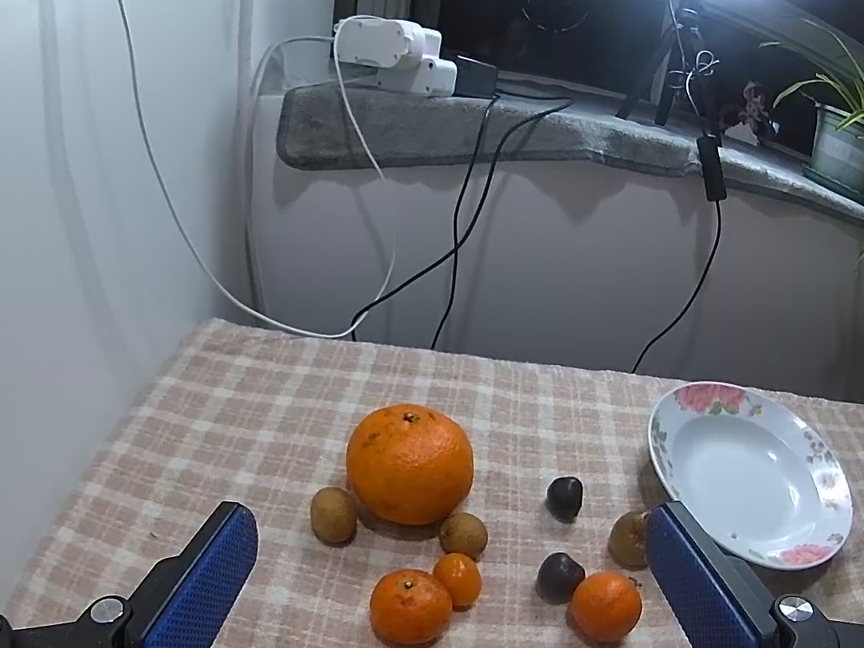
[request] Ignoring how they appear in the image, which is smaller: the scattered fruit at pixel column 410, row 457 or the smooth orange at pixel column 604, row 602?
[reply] the smooth orange
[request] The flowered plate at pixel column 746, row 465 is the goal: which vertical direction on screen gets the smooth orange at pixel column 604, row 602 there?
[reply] up
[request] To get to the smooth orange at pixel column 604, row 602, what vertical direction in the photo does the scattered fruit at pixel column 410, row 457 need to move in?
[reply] down
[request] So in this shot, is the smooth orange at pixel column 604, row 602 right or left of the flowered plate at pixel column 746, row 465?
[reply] left
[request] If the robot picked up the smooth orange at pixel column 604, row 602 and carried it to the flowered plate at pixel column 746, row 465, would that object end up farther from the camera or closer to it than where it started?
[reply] farther
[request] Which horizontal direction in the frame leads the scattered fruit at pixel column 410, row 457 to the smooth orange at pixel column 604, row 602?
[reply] right
